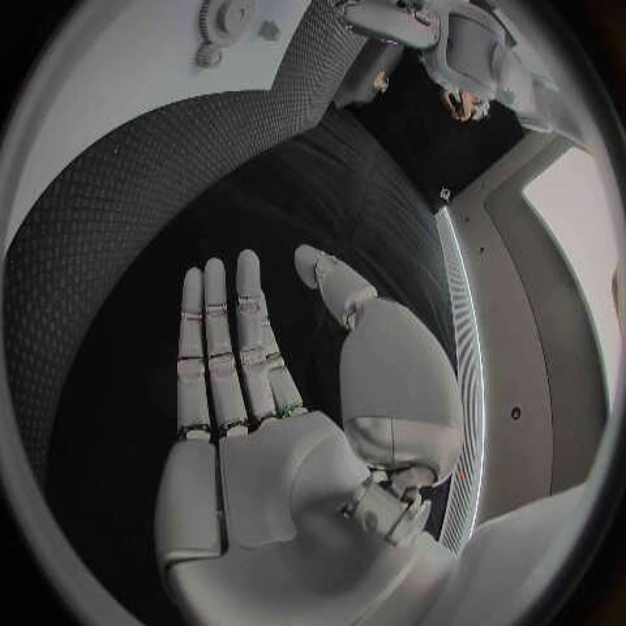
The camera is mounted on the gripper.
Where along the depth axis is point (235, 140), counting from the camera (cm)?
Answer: 22.9 cm
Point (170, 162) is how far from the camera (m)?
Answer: 0.140 m
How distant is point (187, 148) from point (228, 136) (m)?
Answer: 0.086 m
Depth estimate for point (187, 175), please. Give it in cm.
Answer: 18.2 cm
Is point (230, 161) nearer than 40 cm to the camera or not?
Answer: Yep
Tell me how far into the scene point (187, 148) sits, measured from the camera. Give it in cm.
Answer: 15.1 cm
